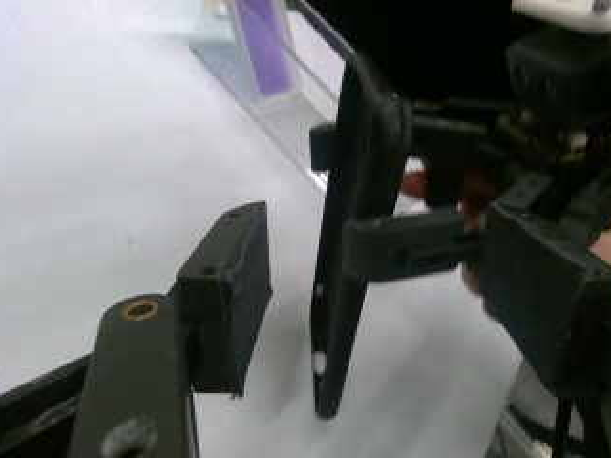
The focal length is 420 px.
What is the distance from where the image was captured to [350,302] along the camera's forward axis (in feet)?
0.534

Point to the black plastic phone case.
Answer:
(335,291)

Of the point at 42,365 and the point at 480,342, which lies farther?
the point at 480,342

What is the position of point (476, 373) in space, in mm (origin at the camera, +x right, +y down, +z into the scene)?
(138, 117, 325)

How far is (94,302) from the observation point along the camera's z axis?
0.707 ft

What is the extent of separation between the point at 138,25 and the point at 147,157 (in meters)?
0.162

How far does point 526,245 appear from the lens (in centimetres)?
8.5

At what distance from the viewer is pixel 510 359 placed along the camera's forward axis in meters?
0.356

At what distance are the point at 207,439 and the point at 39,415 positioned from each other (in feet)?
0.513

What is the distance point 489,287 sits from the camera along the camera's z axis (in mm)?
101

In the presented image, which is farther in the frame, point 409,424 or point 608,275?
point 409,424

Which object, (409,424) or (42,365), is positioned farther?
(409,424)

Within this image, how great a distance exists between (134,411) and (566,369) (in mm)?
73

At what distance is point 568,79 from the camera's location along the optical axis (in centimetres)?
14.3

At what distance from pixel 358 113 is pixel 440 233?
0.069 m

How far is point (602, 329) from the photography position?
7.1cm

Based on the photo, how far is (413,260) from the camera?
0.457 ft

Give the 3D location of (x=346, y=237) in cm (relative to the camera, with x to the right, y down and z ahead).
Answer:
(1.4, 0.3, 14.0)
